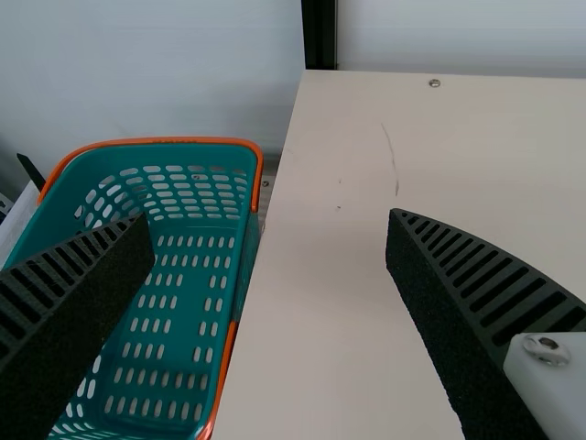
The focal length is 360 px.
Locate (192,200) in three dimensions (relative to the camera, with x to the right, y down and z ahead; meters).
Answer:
(-0.152, -0.021, 0.542)

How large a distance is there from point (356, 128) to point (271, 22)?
0.19m

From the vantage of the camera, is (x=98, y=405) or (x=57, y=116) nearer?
(x=98, y=405)

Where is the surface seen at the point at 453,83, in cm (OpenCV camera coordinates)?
(21.1, -17.1, 46.5)

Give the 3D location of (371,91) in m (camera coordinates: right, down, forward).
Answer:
(0.103, -0.162, 0.470)

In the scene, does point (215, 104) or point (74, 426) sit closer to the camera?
point (74, 426)

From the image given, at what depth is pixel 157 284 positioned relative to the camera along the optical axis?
0.51 m

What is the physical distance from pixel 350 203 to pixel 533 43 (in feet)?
1.14

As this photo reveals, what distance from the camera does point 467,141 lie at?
0.42 m

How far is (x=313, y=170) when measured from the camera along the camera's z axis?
1.362 feet

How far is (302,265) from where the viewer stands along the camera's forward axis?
356 mm

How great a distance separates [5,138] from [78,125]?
0.679 feet

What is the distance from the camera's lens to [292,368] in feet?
1.00

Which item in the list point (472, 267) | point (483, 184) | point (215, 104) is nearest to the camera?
point (472, 267)

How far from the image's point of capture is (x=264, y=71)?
0.54m

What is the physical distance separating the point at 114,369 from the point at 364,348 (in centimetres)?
33.2

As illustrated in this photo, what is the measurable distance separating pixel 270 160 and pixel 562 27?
45.4cm

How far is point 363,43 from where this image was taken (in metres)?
0.50

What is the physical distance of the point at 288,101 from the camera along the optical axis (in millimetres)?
582

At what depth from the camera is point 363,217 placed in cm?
37.8

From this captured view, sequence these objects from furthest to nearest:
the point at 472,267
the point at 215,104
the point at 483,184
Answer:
the point at 215,104
the point at 483,184
the point at 472,267

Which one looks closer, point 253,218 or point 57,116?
point 253,218

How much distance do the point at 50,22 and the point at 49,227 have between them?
12.89 inches
